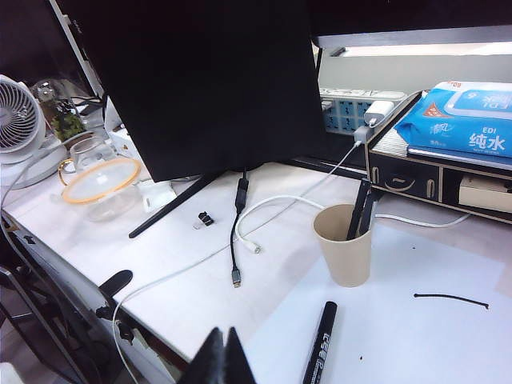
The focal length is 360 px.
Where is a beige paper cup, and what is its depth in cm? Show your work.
Location: (347, 256)
Endpoints: (333, 206), (362, 283)
Span in the image = √((362 - 333)² + (283 - 206)²) = 82 px
Actual span ≈ 10.8 cm
Distance = focal length × actual span / span in the image = 360 × 10.8 / 82 = 47.4 cm
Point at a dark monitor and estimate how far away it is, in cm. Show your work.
Location: (210, 83)
Endpoints: (105, 91), (313, 61)
Span in the image = √((313 - 105)² + (91 - 61)²) = 210 px
Actual span ≈ 36.0 cm
Distance = focal length × actual span / span in the image = 360 × 36.0 / 210 = 61.7 cm
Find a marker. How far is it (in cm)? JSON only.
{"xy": [317, 360], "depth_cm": 40.0}
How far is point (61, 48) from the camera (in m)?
1.035
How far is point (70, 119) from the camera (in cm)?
113.7
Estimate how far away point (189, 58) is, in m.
0.594
